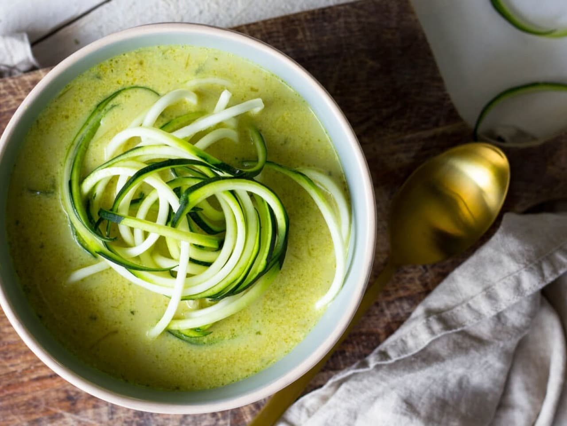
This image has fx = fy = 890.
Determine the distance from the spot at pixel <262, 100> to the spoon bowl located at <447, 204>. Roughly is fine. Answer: 10 cm.
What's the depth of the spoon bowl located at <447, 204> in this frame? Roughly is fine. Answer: 36 cm.
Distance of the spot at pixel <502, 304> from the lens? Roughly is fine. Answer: 36 cm.
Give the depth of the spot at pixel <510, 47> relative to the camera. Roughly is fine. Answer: 41 cm.
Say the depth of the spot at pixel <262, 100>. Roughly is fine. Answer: 31 cm.
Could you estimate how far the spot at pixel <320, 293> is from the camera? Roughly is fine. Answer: 32 cm.
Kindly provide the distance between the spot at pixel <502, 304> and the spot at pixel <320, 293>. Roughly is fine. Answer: 8 cm.
